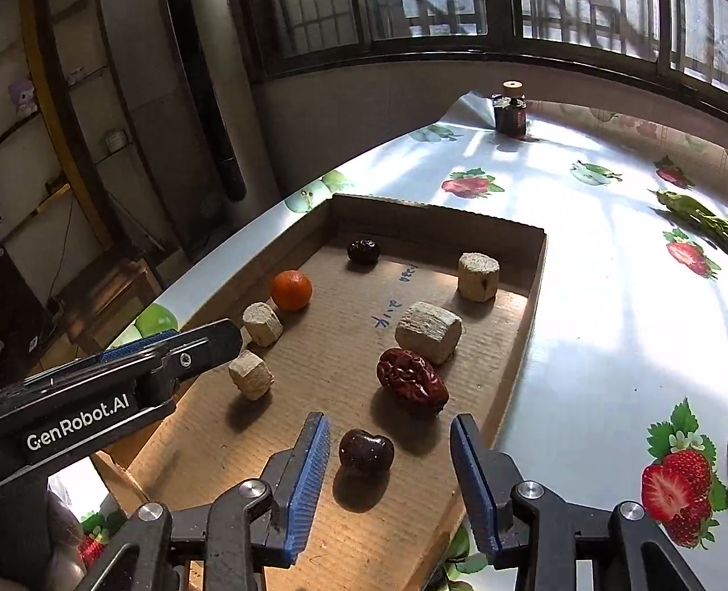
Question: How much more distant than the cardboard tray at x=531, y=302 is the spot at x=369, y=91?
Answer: 116.3 centimetres

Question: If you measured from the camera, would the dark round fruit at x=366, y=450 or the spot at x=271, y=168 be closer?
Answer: the dark round fruit at x=366, y=450

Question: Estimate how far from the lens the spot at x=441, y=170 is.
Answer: 43.4 centimetres

